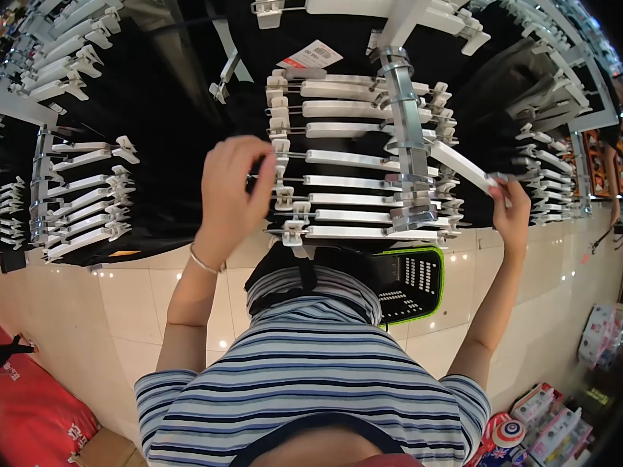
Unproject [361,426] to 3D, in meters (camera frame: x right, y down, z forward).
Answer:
(0.045, 0.165, 0.153)

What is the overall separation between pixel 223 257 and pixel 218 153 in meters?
0.11

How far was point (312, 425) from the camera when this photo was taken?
0.504 ft

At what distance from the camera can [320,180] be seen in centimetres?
28.1

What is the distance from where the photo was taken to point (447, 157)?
0.873 ft

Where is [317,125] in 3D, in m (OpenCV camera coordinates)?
(0.010, -0.139, 0.288)

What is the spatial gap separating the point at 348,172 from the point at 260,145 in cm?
16.1

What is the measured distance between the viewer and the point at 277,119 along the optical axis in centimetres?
29.1

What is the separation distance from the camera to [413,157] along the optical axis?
0.679ft

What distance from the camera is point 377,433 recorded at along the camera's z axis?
0.479 ft

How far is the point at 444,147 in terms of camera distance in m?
0.25

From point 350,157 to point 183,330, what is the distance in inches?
13.35

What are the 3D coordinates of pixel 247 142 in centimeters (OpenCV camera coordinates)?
(-6.2, -9.0, 22.0)

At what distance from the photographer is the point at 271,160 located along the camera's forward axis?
0.771 ft

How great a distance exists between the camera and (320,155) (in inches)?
11.28
